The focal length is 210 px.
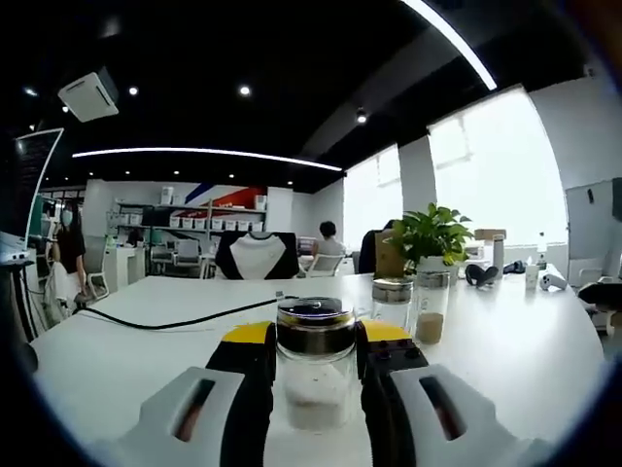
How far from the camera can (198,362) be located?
0.656 feet

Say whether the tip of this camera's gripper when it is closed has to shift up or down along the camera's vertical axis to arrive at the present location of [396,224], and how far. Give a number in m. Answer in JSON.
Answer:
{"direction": "up", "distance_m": 0.091}

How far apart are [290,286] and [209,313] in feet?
1.464

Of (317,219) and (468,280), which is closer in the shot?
(468,280)

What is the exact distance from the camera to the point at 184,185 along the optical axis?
428.8 centimetres

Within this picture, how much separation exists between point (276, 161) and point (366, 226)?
2.555m

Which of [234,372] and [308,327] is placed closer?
[234,372]

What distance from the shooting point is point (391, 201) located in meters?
3.183

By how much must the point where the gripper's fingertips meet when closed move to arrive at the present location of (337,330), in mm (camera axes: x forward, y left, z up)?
(-28, -13, 0)

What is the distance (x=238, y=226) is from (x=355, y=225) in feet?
8.741

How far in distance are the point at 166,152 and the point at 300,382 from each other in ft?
16.341

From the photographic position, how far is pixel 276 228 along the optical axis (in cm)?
501.7

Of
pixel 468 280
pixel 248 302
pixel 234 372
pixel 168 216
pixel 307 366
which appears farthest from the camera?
pixel 168 216

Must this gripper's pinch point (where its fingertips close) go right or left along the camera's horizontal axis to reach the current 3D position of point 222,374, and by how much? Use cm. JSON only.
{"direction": "left", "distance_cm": 3.3}

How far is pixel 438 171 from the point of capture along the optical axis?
7.643 feet

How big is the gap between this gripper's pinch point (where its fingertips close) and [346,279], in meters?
0.969

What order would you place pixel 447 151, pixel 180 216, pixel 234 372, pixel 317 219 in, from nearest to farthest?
pixel 234 372
pixel 447 151
pixel 180 216
pixel 317 219

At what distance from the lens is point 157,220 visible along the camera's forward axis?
2635 millimetres

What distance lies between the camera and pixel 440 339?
0.278 metres

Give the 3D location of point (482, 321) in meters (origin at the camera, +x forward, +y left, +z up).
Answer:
(0.305, -0.359, -0.193)

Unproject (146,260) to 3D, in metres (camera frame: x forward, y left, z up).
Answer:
(2.835, 3.251, -0.518)

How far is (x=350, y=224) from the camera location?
4.192 metres

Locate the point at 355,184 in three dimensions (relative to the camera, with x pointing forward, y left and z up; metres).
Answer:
(4.109, -0.773, 1.003)

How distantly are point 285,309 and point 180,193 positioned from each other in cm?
544.0

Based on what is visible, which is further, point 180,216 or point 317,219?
point 317,219

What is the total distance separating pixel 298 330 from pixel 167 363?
0.237 metres

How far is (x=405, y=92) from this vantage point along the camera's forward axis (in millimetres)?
1995
